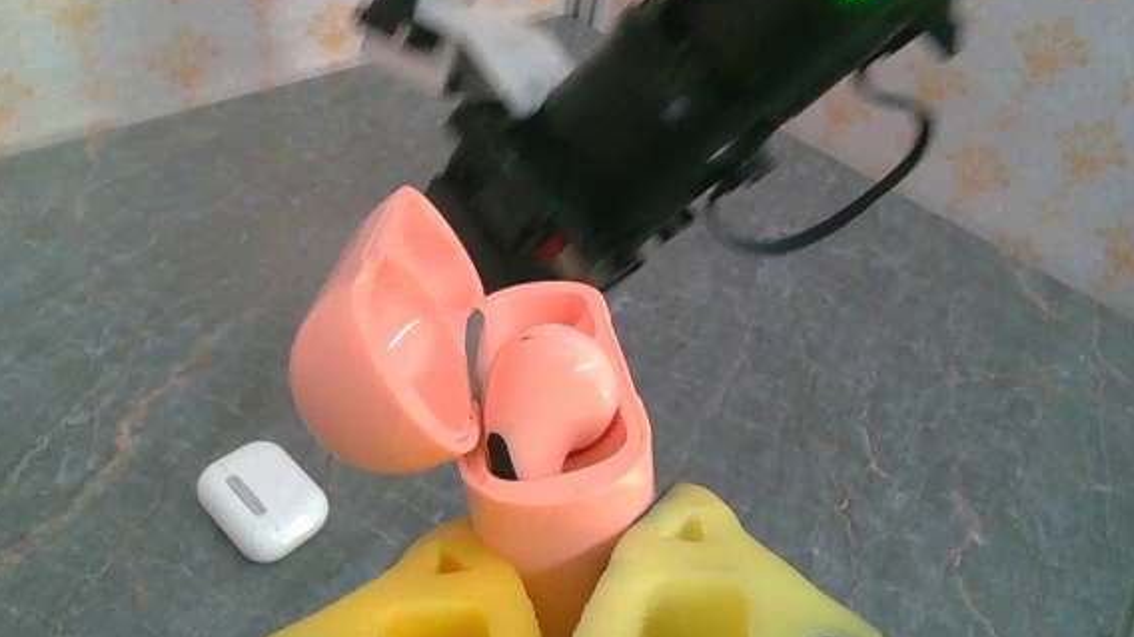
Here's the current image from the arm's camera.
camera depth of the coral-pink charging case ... 3 inches
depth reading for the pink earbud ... 3 inches
